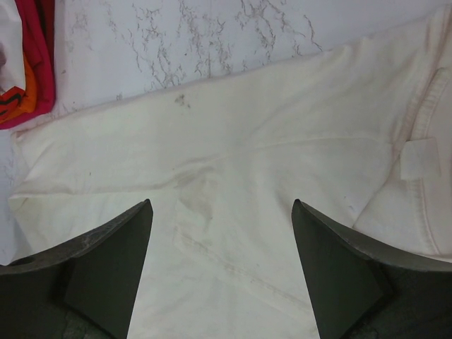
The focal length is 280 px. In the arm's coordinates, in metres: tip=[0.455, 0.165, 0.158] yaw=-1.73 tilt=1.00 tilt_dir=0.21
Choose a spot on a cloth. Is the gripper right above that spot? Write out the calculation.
Cloth: pixel (313, 128)
Going straight down, the gripper lands at: (293, 195)
Error right in the image ~ 0.021 m
Error up in the image ~ 0.063 m
Image right, in the arm's axes = (cos(yaw), sin(yaw)) = (cos(-1.73), sin(-1.73)) = (-0.159, -0.987)
Image up, in the arm's axes = (-sin(yaw), cos(yaw)) = (0.987, -0.159)
Move = error right * image right + error up * image up = 0.021 * (-0.159, -0.987) + 0.063 * (0.987, -0.159) = (0.059, -0.031) m
New position = tip + move = (0.455, 0.165) + (0.059, -0.031) = (0.514, 0.134) m
Length of the move = sqrt(0.059**2 + (-0.031)**2) = 0.067 m
Lined up (within 0.02 m)? 0.067 >= 0.02, so no
